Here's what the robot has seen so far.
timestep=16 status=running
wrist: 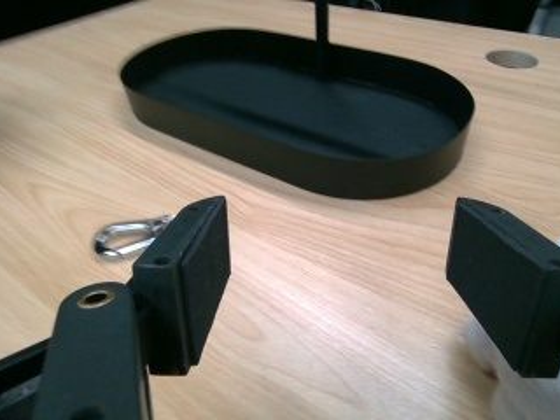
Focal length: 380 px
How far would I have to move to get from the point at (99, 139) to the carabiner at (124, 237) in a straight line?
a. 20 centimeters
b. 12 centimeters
b.
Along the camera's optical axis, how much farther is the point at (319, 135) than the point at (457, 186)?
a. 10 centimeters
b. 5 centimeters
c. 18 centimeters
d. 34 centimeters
b.
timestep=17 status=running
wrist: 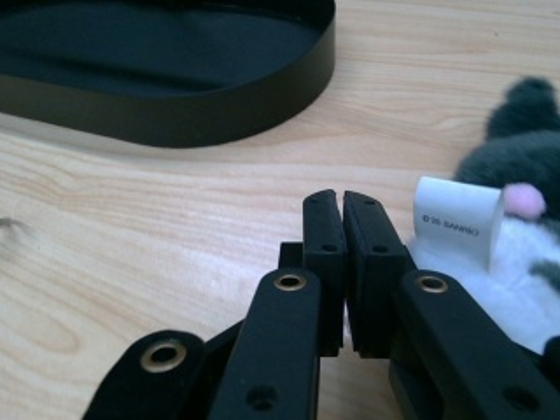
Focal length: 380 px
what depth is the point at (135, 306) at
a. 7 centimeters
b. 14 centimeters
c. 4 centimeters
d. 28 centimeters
b.
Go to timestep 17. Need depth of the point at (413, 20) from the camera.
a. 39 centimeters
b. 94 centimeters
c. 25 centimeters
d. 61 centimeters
c.
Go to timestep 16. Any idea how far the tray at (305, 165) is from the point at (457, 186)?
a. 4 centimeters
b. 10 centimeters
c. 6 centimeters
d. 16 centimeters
b.
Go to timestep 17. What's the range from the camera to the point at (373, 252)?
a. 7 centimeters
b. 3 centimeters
a.
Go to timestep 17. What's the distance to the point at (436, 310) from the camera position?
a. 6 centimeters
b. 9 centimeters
a.
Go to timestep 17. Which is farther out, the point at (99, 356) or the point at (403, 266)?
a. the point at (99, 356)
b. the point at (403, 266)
a.
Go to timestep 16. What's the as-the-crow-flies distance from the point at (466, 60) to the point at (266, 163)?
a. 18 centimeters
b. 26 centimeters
b.
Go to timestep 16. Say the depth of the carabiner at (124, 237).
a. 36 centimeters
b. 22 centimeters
b.
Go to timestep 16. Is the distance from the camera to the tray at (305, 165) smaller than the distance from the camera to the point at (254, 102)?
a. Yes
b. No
a.
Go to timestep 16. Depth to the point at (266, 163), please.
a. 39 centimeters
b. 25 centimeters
b.
